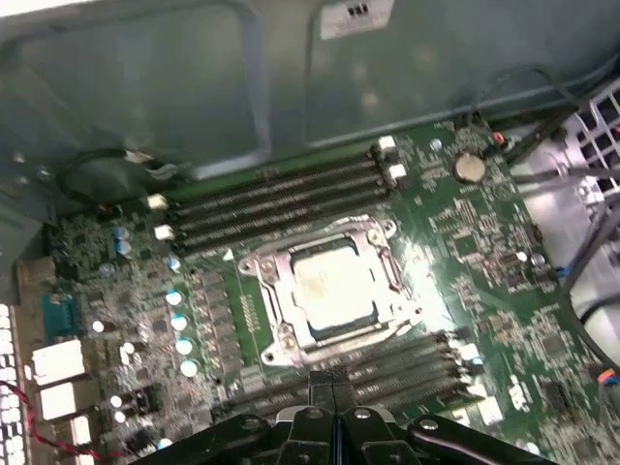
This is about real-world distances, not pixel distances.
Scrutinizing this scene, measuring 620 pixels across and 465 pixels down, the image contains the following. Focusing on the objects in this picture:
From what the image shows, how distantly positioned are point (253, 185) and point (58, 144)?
0.108m

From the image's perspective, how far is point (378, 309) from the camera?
0.751 ft

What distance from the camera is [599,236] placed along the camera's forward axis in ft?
0.671

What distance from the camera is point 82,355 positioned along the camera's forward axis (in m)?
0.194

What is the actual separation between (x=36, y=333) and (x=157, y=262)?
72 millimetres

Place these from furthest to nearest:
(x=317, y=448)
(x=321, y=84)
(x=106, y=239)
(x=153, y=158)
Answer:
(x=106, y=239) > (x=153, y=158) > (x=321, y=84) > (x=317, y=448)

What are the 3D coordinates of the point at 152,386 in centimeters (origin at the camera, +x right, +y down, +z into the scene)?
(-8.9, 8.5, 21.8)

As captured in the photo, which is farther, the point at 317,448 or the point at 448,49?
the point at 448,49

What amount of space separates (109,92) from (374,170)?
0.159m

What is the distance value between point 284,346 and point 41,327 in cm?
13.3

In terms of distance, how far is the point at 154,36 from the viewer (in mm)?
141

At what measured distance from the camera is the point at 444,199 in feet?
0.840

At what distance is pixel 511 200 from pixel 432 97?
0.088 m

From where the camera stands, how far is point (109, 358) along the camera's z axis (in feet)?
0.720

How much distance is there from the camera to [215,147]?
22.7cm

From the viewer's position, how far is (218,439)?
9.8 cm

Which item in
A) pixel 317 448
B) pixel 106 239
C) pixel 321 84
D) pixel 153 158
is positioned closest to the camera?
pixel 317 448

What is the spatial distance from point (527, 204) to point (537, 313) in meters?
0.080

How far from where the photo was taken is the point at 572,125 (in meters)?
0.279

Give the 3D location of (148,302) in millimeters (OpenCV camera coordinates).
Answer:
(-95, 40, 229)

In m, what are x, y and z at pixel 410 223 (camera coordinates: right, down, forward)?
(0.066, -0.009, 0.250)

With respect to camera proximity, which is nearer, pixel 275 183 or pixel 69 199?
pixel 69 199

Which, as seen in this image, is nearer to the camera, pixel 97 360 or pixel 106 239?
pixel 97 360
